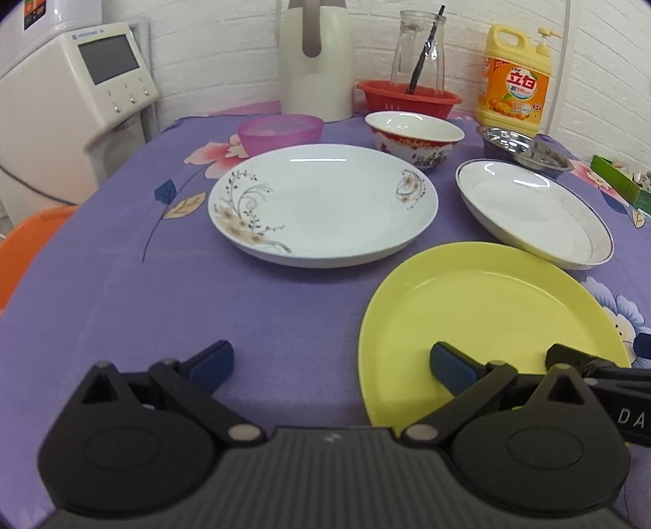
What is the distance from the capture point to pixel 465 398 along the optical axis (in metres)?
0.073

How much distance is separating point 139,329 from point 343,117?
44.9cm

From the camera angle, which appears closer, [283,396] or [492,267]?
[283,396]

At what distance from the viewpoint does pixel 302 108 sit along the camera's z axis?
0.443 metres

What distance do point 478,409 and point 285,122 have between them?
377mm

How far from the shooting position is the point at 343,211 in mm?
252

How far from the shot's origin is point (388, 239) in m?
0.217

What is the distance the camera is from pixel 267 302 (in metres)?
0.180

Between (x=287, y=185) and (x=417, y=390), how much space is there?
21.2cm

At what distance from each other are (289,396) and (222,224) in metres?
0.125

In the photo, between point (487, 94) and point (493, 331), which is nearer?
point (493, 331)

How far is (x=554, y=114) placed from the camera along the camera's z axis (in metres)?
0.544

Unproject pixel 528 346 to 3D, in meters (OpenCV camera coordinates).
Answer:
(0.119, 0.047, 0.156)

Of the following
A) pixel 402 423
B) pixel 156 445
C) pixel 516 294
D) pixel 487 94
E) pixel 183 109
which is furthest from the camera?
pixel 183 109

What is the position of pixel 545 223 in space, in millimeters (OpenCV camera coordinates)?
(214, -48, 254)

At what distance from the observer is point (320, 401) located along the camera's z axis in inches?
5.35

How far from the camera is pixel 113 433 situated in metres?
0.047

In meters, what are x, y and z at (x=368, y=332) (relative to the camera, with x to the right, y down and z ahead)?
(0.016, 0.030, 0.147)

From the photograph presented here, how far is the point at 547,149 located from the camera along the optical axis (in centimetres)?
33.4

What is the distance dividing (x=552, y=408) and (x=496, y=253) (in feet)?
0.518

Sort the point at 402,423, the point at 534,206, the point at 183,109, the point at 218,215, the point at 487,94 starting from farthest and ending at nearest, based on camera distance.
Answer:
1. the point at 183,109
2. the point at 487,94
3. the point at 534,206
4. the point at 218,215
5. the point at 402,423

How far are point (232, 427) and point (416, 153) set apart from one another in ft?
0.960

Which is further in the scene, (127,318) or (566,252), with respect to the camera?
(566,252)
